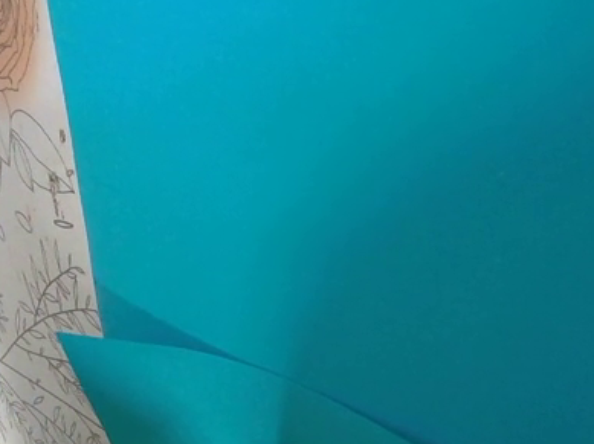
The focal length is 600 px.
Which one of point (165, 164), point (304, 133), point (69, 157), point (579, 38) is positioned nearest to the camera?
point (579, 38)

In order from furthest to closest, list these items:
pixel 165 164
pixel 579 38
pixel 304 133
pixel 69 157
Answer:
1. pixel 69 157
2. pixel 165 164
3. pixel 304 133
4. pixel 579 38

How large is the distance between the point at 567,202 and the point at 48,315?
0.120m

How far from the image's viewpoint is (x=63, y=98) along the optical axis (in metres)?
0.112

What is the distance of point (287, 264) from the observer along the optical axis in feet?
0.265

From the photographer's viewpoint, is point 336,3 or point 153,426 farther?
point 153,426

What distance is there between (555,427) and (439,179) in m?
0.028

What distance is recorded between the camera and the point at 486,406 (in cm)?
6.5

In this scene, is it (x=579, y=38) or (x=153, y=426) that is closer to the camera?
(x=579, y=38)

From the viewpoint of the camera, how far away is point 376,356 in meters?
0.074

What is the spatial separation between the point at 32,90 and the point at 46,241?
32 millimetres

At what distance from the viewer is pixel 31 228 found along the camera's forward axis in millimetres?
133

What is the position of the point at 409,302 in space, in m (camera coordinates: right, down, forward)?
(0.013, 0.009, 0.069)

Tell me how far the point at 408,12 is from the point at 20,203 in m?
0.104

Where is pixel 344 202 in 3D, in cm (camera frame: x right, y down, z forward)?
(0.6, -0.2, 7.2)

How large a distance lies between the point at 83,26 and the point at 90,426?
0.089 m

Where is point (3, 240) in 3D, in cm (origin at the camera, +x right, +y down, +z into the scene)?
(-7.2, 0.5, 14.6)

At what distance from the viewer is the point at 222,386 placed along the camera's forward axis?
0.093 m

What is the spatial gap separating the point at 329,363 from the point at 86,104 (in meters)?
0.063

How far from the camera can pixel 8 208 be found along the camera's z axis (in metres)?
0.140

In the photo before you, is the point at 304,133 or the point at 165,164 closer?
the point at 304,133

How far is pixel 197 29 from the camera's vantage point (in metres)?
0.083

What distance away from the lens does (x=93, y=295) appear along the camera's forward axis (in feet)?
0.397
